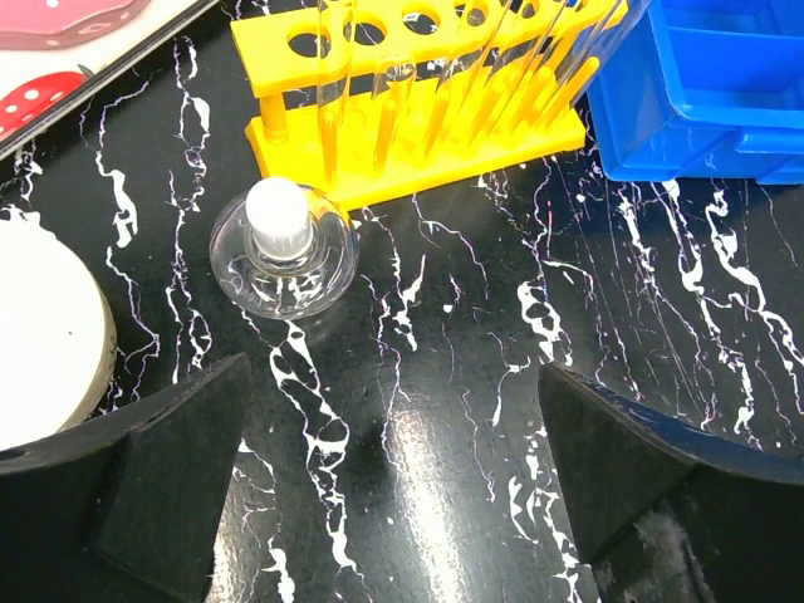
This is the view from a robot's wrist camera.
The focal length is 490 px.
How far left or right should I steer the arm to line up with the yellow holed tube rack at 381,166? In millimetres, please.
Best guess: 14 mm left.
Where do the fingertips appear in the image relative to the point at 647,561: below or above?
The fingertips appear above the point at 647,561 in the image.
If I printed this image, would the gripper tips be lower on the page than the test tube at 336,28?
Yes.
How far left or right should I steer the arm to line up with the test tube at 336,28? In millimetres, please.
Best guess: 32 mm left.
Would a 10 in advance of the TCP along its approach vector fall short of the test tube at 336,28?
no
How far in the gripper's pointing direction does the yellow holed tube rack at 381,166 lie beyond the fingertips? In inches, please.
7.3 in.
